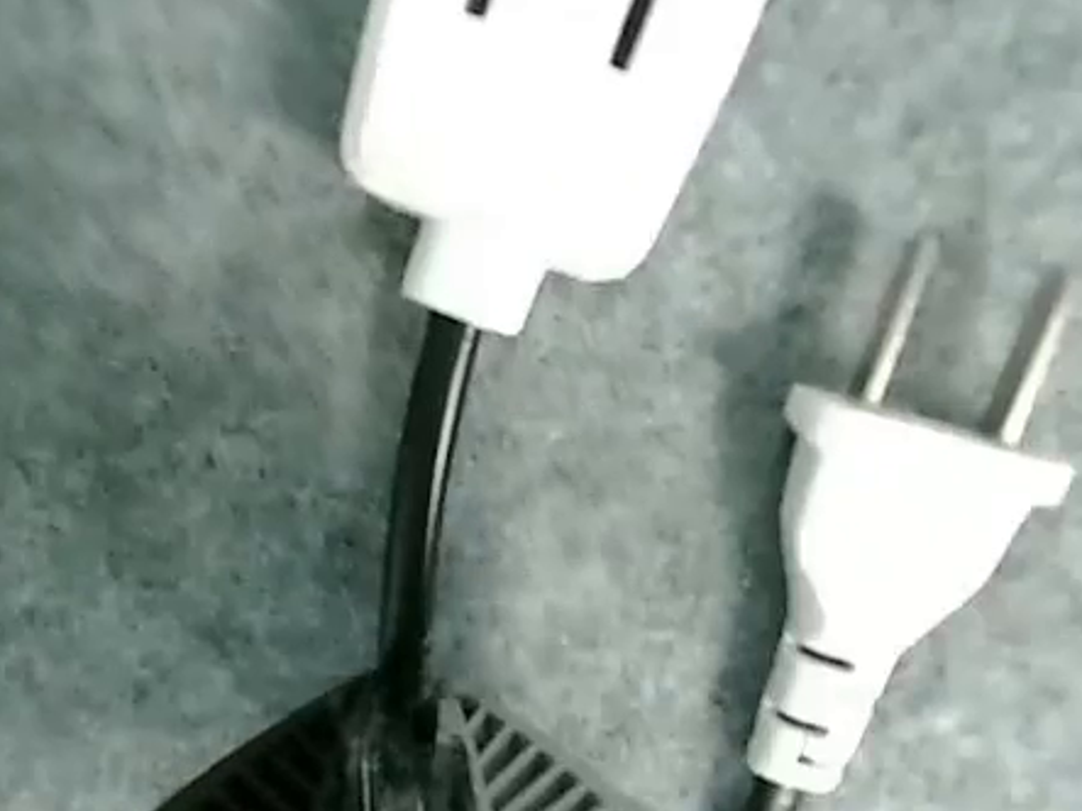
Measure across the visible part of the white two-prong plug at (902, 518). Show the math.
True size ≈ 2.4 cm
Edge pixels: (797, 435), (982, 582)
Size in the image = sqrt((982 - 797)^2 + (582 - 435)^2) = 236 px
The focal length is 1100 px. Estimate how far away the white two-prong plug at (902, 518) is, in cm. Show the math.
Distance = focal length * true size / size in the image = 1100 * 2.4 / 236 = 11.2 cm
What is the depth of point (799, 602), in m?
0.120
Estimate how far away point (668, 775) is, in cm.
13.5
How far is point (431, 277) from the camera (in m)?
0.111
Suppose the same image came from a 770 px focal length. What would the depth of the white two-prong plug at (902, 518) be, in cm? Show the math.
Distance = focal length * true size / size in the image = 770 * 2.4 / 236 = 7.8 cm
